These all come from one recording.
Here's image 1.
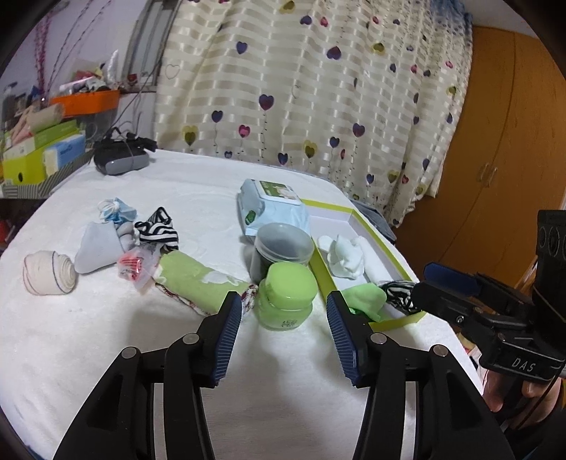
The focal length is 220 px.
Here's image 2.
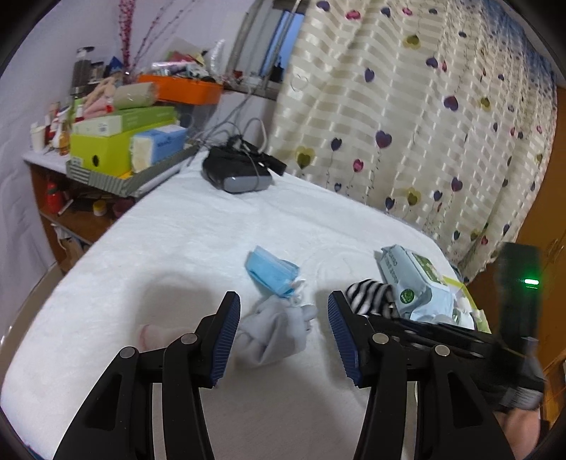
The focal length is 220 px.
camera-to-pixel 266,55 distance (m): 0.65
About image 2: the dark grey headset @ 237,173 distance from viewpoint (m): 0.39
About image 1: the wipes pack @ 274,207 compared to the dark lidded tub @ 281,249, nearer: dark lidded tub
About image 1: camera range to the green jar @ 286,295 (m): 0.19
